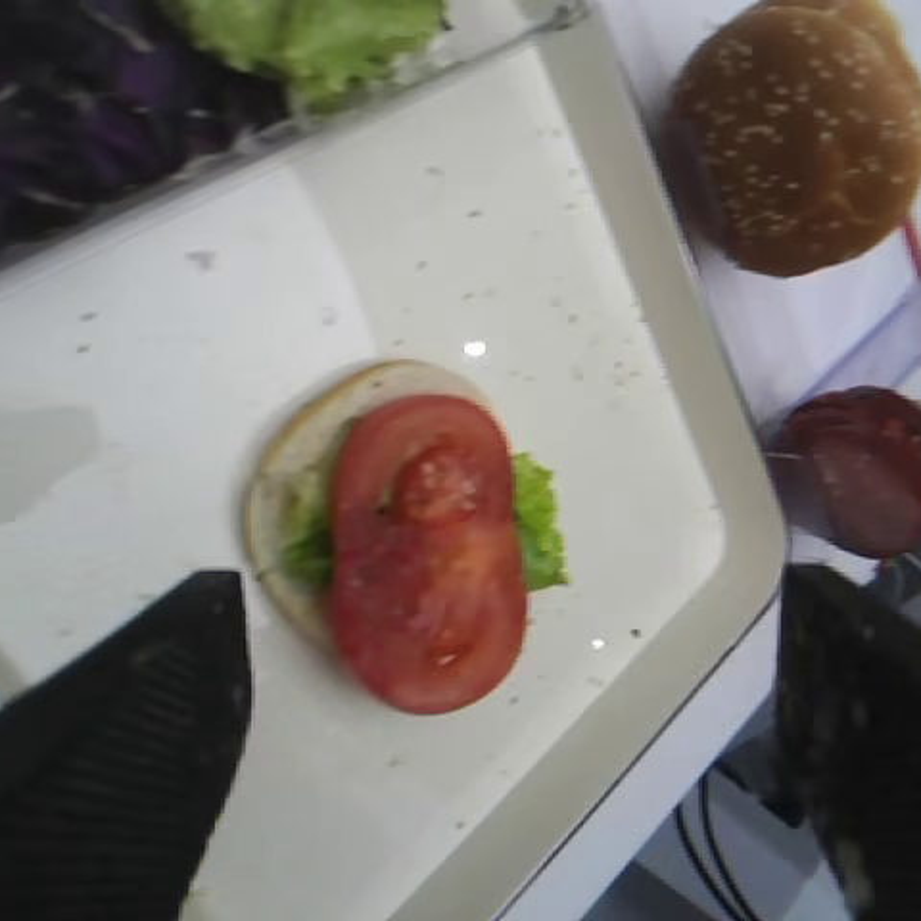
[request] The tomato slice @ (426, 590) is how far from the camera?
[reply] about 258 mm
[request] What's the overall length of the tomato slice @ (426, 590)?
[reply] about 89 mm
